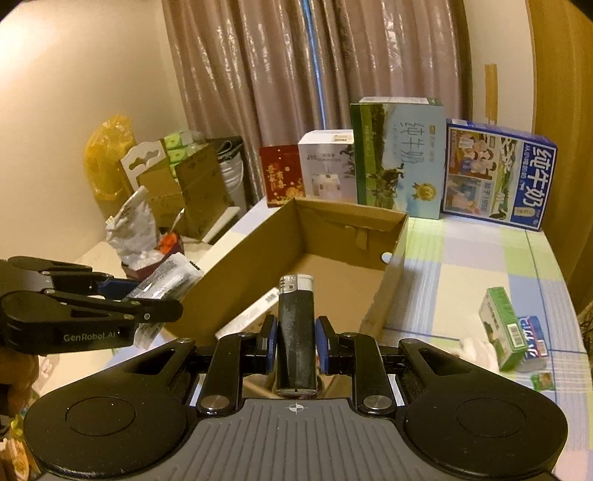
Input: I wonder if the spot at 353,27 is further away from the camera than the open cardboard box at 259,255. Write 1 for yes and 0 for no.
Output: 1
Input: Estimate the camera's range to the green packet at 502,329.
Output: Around 29.3 cm
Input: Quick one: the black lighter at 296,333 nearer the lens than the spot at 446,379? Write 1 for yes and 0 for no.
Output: 0
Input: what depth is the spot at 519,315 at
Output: Around 34.8 cm
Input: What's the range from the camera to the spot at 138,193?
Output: Around 104.0 cm
